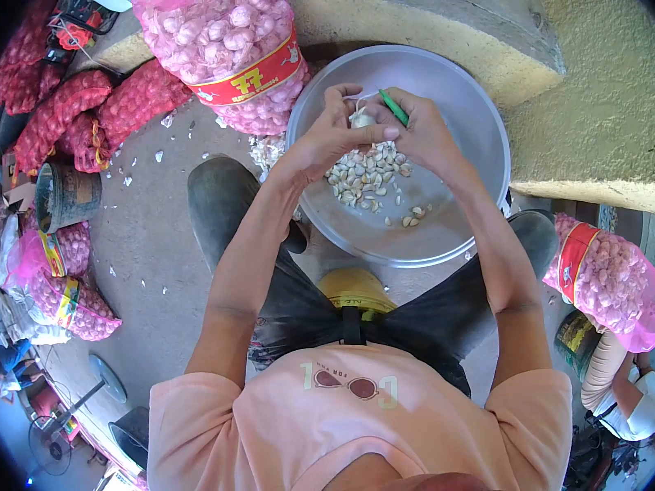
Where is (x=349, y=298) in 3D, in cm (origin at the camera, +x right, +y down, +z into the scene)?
(4.6, 11.0, 52.2)

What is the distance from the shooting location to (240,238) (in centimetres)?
28.7

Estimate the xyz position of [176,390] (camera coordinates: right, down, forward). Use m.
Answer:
(-0.143, 0.135, 0.177)

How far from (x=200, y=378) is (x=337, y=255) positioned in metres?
0.628

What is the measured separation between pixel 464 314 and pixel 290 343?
0.297m

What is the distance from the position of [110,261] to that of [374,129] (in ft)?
4.198

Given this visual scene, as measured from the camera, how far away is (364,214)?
767mm

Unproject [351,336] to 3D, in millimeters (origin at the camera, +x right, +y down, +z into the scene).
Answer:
(33, 131, 344)

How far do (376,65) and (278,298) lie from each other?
627mm

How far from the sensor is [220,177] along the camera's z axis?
0.320 m

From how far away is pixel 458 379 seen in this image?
1.177 feet

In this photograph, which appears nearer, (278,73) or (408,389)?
(408,389)

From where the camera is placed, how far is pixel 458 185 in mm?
250

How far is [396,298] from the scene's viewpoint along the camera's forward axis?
2.689 feet

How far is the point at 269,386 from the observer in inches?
7.76

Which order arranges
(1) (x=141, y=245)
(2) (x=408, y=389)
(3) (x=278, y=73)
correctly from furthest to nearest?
(1) (x=141, y=245)
(3) (x=278, y=73)
(2) (x=408, y=389)

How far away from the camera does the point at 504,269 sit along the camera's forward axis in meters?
0.254

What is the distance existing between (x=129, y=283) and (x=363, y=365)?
1.155m

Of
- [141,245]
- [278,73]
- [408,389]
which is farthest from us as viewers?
[141,245]

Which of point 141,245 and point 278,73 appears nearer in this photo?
point 278,73

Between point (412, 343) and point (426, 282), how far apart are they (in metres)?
0.454

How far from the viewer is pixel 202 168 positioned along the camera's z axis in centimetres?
31.5
